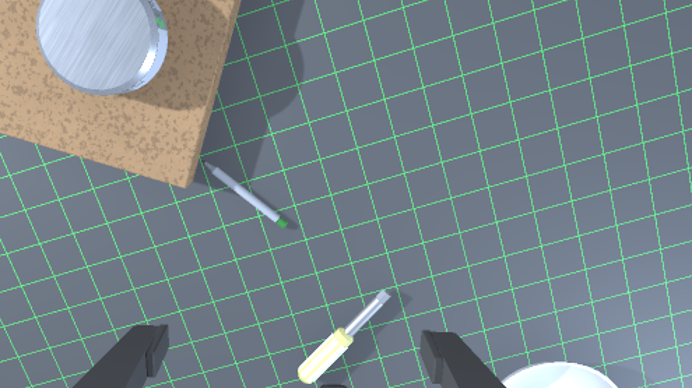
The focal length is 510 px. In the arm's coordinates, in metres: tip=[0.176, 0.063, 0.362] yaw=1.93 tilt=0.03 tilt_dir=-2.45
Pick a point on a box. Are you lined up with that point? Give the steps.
Box: pixel (11, 63)
Where the gripper would land: (301, 160)
Offset right in the picture: about -0.222 m
Offset up in the picture: about 0.077 m
Picture right, in the arm's axes = (cos(yaw), sin(yaw)) = (cos(1.93), sin(1.93)) = (-0.352, 0.936)
Picture up, in the arm's axes = (-sin(yaw), cos(yaw)) = (-0.936, -0.352)
Move = offset right * picture right + offset up * picture up = -0.222 * (-0.352, 0.936) + 0.077 * (-0.936, -0.352) = (0.006, -0.235) m
New position = tip + move = (0.176, 0.063) + (0.006, -0.235) = (0.182, -0.172) m
Length of the move = sqrt(0.006^2 + (-0.235)^2) = 0.235 m
Lined up (within 0.02 m)? 0.235 >= 0.02, so no
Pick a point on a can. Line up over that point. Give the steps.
Can: pixel (101, 32)
Where the gripper would land: (301, 160)
Offset right in the picture: about -0.138 m
Offset up in the picture: about 0.098 m
Picture right, in the arm's axes = (cos(yaw), sin(yaw)) = (cos(1.93), sin(1.93)) = (-0.352, 0.936)
Picture up, in the arm's axes = (-sin(yaw), cos(yaw)) = (-0.936, -0.352)
Move = offset right * picture right + offset up * picture up = -0.138 * (-0.352, 0.936) + 0.098 * (-0.936, -0.352) = (-0.043, -0.164) m
New position = tip + move = (0.176, 0.063) + (-0.043, -0.164) = (0.133, -0.101) m
Length of the move = sqrt((-0.043)^2 + (-0.164)^2) = 0.170 m
Already lined up (within 0.02 m)? 0.170 >= 0.02, so no
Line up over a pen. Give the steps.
Pen: pixel (246, 194)
Where the gripper would land: (301, 160)
Offset right in the picture: about -0.046 m
Offset up in the picture: about -0.029 m
Picture right, in the arm's axes = (cos(yaw), sin(yaw)) = (cos(1.93), sin(1.93)) = (-0.352, 0.936)
Picture up, in the arm's axes = (-sin(yaw), cos(yaw)) = (-0.936, -0.352)
Move = offset right * picture right + offset up * picture up = -0.046 * (-0.352, 0.936) + (-0.029) * (-0.936, -0.352) = (0.043, -0.033) m
New position = tip + move = (0.176, 0.063) + (0.043, -0.033) = (0.219, 0.030) m
Length of the move = sqrt(0.043^2 + (-0.033)^2) = 0.054 m
Already lined up (within 0.02 m)? 0.054 >= 0.02, so no
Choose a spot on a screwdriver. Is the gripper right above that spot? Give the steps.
Screwdriver: pixel (337, 342)
Where the gripper would land: (301, 160)
Offset right in the picture: about 0.035 m
Offset up in the picture: about -0.160 m
Picture right, in the arm's axes = (cos(yaw), sin(yaw)) = (cos(1.93), sin(1.93)) = (-0.352, 0.936)
Picture up, in the arm's axes = (-sin(yaw), cos(yaw)) = (-0.936, -0.352)
Move = offset right * picture right + offset up * picture up = 0.035 * (-0.352, 0.936) + (-0.160) * (-0.936, -0.352) = (0.137, 0.089) m
New position = tip + move = (0.176, 0.063) + (0.137, 0.089) = (0.313, 0.152) m
Length of the move = sqrt(0.137^2 + 0.089^2) = 0.163 m
Lined up (within 0.02 m)? 0.163 >= 0.02, so no
